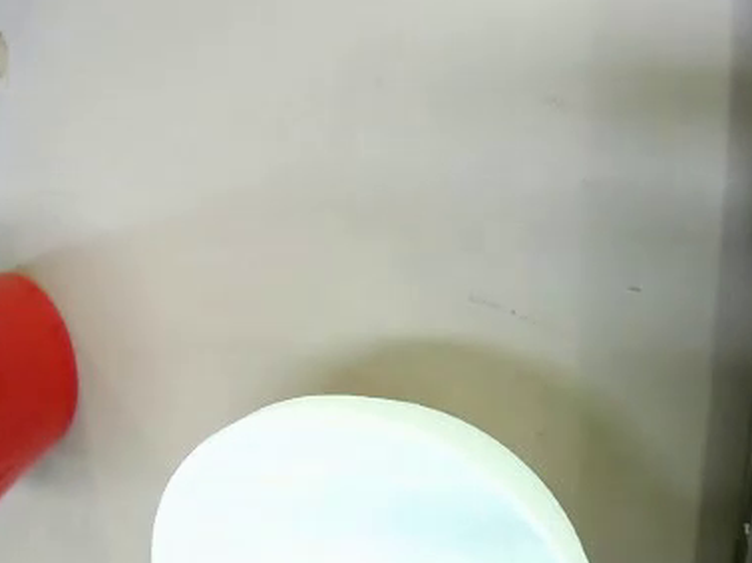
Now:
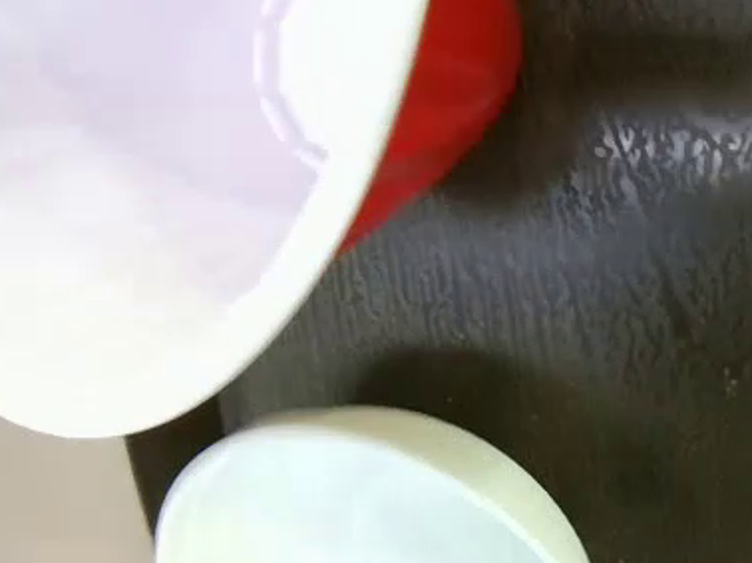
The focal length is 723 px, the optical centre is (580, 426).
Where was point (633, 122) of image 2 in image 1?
out of view
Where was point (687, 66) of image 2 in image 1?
out of view
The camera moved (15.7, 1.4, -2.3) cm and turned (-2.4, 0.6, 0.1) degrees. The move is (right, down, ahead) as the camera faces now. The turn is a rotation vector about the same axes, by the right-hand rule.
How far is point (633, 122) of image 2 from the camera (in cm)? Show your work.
Match in image 1: out of view, so can't triangulate
Depth by eye ≈ 15.2 cm
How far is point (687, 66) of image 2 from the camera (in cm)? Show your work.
Match in image 1: out of view, so can't triangulate
Depth by eye ≈ 14.5 cm
